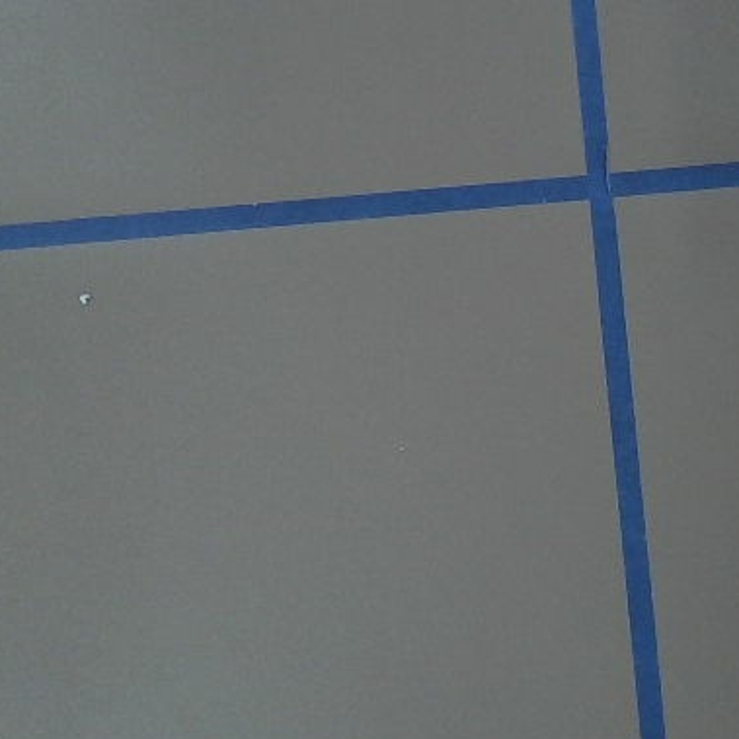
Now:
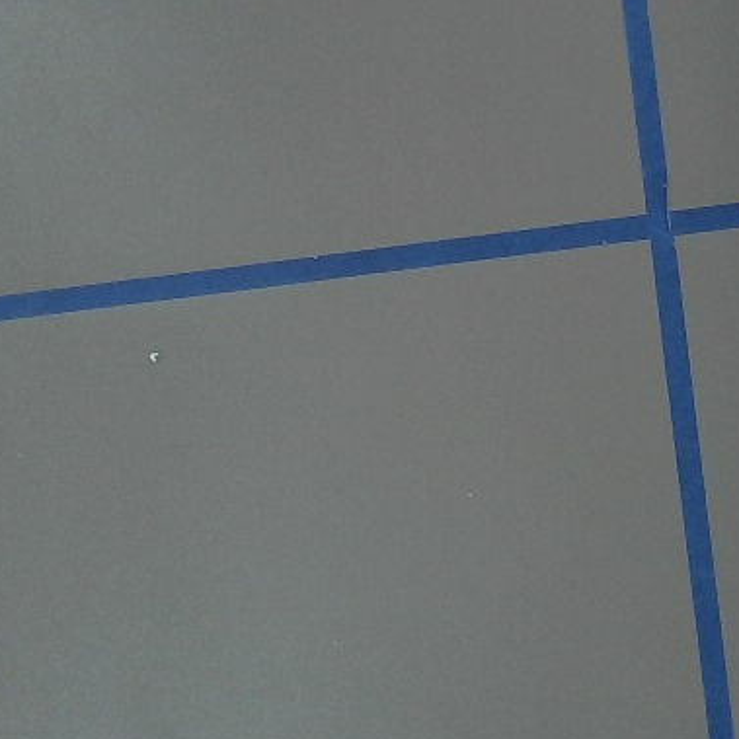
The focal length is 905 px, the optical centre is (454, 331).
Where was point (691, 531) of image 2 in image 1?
[623, 492]
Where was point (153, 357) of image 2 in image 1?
[84, 299]
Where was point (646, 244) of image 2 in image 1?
[585, 204]
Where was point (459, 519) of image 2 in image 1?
[390, 474]
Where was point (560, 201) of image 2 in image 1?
[502, 159]
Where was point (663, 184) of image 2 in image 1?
[603, 146]
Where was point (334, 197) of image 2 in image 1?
[277, 146]
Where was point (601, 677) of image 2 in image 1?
[529, 641]
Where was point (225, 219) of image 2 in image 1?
[166, 163]
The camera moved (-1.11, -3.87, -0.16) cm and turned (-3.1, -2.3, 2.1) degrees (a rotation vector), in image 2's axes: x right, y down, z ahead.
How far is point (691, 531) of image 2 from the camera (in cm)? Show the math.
Match in image 1: (623, 492)
Lens distortion: small
With the camera's turn undone = (623, 492) rotated by (3.1, 2.3, -2.1) degrees = (664, 436)
Shift in y = 436 - 531 = -95 px
Pixels from centre = 436 - 331 = 105 px
Depth = (focal length * move down - pixels from centre * move ahead) / shift = (905 * (-3.87) - 105 * (-0.16)) / (-95) = (-3502.35 - (-16.8)) / (-95) = -3485.55 / (-95) = 36.7 cm
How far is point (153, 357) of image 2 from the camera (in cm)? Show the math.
Match in image 1: (84, 299)
Lens distortion: small
With the camera's turn undone = (84, 299) rotated by (3.1, 2.3, -2.1) degrees = (123, 263)
Shift in y = 263 - 357 = -94 px
Pixels from centre = 263 - 331 = -68 px
Depth = (focal length * move down - pixels from centre * move ahead) / shift = (905 * (-3.87) - (-68) * (-0.16)) / (-94) = (-3502.35 - 10.88) / (-94) = -3513.23 / (-94) = 37.4 cm
